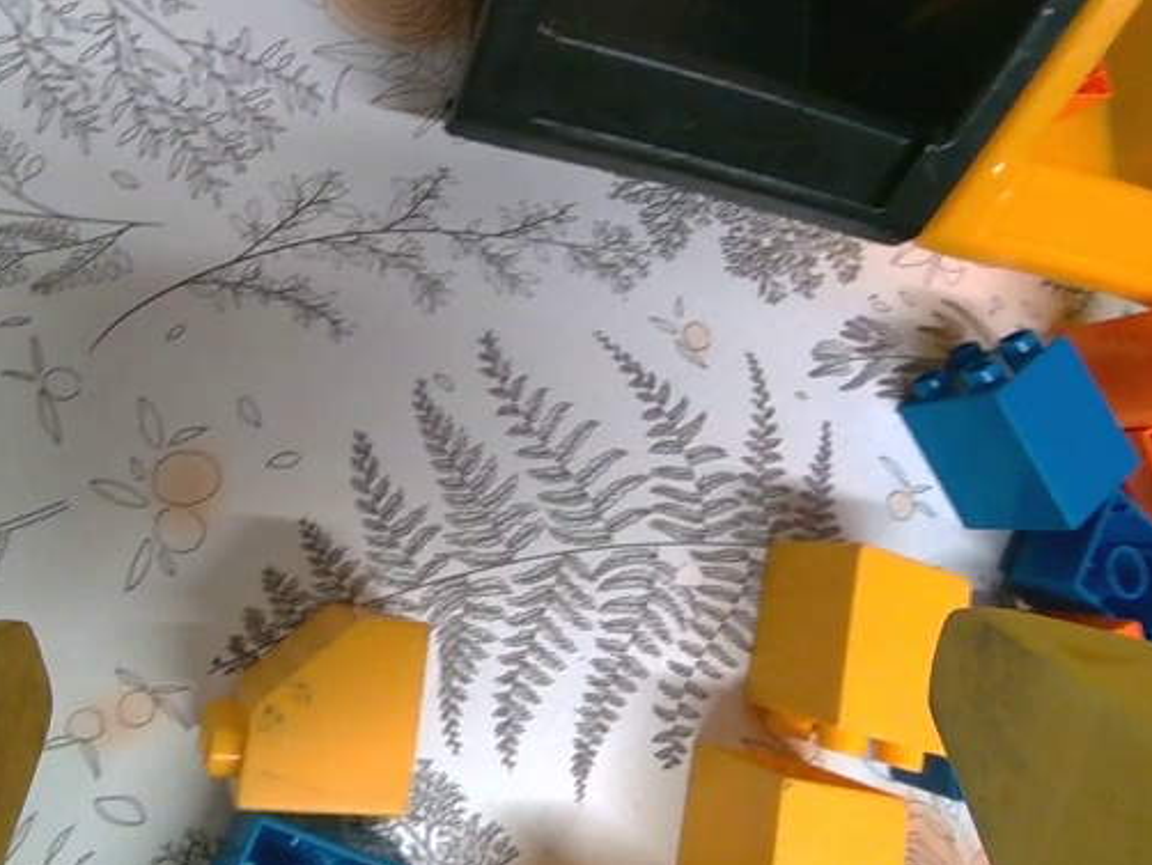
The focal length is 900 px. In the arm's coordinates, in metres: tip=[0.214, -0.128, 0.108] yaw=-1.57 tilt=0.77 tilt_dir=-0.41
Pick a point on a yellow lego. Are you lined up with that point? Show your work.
Yellow lego: pixel (327, 707)
Spot straight below the gripper: (345, 616)
Error right in the picture ≈ -0.004 m
Error up in the picture ≈ -0.015 m
Picture right, in the arm's axes = (cos(yaw), sin(yaw)) = (cos(-1.57), sin(-1.57)) = (0.001, -1.000)
Picture up, in the arm's axes = (-sin(yaw), cos(yaw)) = (1.000, 0.001)
Move = error right × picture right + error up × picture up = -0.004 × (0.001, -1.000) + (-0.015) × (1.000, 0.001) = (-0.015, 0.004) m
New position = tip + move = (0.214, -0.128) + (-0.015, 0.004) = (0.199, -0.124) m
Distance to move = √((-0.015)² + 0.004²) = 0.016 m
Lined up (within 0.02 m)? 0.016 < 0.02, so yes
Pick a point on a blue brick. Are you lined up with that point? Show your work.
Blue brick: pixel (1015, 432)
Spot straight below the gripper: (345, 616)
Error right in the picture ≈ 0.161 m
Error up in the picture ≈ 0.036 m
Picture right, in the arm's axes = (cos(yaw), sin(yaw)) = (cos(-1.57), sin(-1.57)) = (0.001, -1.000)
Picture up, in the arm's axes = (-sin(yaw), cos(yaw)) = (1.000, 0.001)
Move = error right × picture right + error up × picture up = 0.161 × (0.001, -1.000) + 0.036 × (1.000, 0.001) = (0.036, -0.161) m
New position = tip + move = (0.214, -0.128) + (0.036, -0.161) = (0.250, -0.289) m
Distance to move = √(0.036² + (-0.161)²) = 0.165 m
Lined up (within 0.02 m)? 0.165 ≥ 0.02, so no
